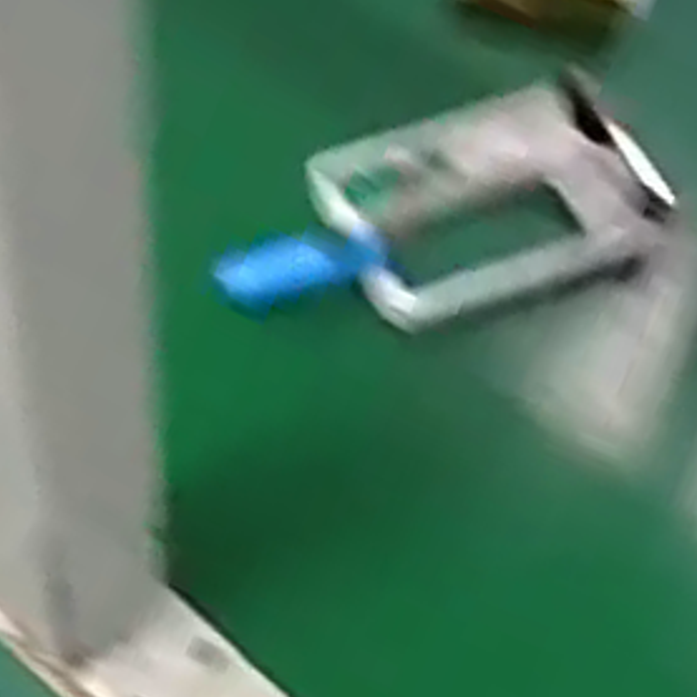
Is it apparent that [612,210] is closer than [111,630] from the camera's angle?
No

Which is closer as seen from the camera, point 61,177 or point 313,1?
point 61,177

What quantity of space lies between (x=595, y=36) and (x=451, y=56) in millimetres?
51

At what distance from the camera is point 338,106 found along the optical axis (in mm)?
619

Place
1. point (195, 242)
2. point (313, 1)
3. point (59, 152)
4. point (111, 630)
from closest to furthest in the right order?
point (59, 152) < point (111, 630) < point (195, 242) < point (313, 1)

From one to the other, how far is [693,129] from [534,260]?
0.18 metres

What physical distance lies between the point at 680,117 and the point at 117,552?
1.176 feet

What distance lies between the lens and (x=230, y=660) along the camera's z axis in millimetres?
472

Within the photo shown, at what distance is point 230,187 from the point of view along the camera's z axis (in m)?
0.59

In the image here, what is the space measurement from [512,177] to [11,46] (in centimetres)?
32.6

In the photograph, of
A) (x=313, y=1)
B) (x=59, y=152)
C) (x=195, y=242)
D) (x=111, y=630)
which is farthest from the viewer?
(x=313, y=1)

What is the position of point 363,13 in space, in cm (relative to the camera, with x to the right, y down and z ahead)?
(0.5, -12.2, 64.3)

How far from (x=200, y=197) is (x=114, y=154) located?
255 millimetres

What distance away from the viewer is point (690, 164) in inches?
28.41

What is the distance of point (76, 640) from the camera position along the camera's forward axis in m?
0.46

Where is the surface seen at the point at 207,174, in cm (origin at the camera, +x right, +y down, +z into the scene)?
(-4.8, -5.9, 59.0)

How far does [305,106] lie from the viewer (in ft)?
2.02

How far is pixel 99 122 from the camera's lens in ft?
1.05

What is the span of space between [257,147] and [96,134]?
282 mm

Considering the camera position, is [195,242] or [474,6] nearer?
[195,242]

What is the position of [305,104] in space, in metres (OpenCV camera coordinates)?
(-0.015, -0.085, 0.615)

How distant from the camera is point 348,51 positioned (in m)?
0.63

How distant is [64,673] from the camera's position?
1.525ft
